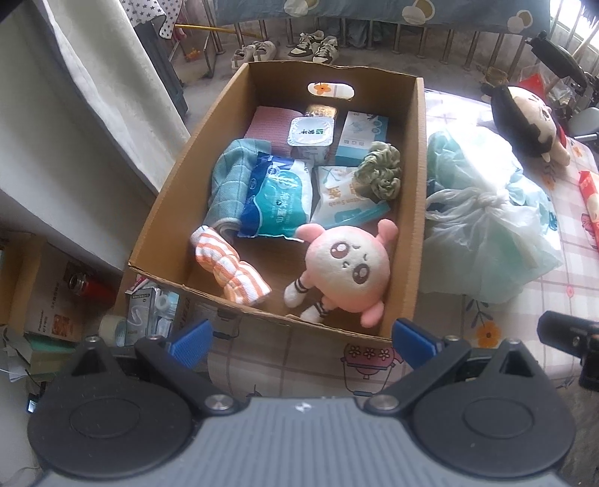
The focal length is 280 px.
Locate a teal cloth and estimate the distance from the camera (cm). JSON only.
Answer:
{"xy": [228, 175], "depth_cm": 35.7}

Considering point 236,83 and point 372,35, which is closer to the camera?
point 236,83

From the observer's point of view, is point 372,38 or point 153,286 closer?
point 153,286

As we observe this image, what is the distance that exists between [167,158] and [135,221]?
0.218 metres

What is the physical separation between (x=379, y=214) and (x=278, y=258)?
138mm

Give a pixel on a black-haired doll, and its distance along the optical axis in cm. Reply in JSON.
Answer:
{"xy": [524, 123], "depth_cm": 30.9}

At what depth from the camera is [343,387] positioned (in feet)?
0.972

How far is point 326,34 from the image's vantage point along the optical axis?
44.90 inches

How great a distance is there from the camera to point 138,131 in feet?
1.953

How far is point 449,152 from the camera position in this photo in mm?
255

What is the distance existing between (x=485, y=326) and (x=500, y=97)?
1.269 feet

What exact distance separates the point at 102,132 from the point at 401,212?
1.953ft

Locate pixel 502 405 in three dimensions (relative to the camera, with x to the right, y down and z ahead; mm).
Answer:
(49, 37, 48)

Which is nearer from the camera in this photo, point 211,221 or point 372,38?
point 211,221

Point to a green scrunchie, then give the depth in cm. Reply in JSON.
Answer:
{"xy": [380, 171], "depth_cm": 33.0}

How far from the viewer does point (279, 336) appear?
0.327 meters

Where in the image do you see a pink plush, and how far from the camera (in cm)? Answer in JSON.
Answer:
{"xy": [348, 266], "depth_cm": 27.2}

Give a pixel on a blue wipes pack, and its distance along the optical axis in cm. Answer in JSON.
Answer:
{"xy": [277, 199], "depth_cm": 33.0}

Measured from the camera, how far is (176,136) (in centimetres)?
76.8

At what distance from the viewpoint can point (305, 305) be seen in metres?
0.325

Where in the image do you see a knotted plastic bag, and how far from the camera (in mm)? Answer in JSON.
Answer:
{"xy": [482, 221], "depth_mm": 228}

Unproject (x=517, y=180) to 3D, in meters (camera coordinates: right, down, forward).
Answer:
(0.233, -0.082, 0.228)

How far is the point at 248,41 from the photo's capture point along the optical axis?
4.079 feet
